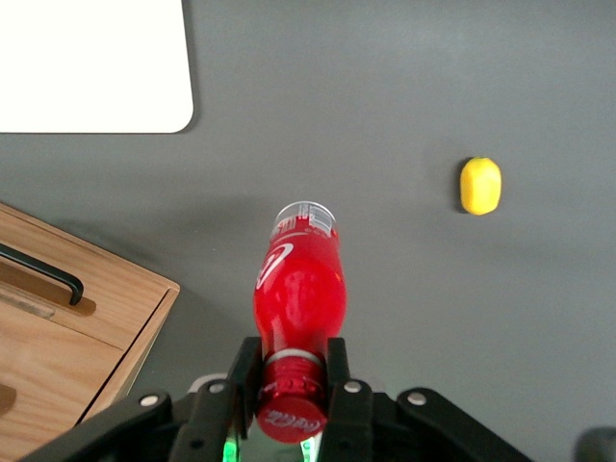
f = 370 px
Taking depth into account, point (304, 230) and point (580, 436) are 86.7 cm apart.
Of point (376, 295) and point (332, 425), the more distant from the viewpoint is point (376, 295).
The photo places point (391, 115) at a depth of 49.7 cm.
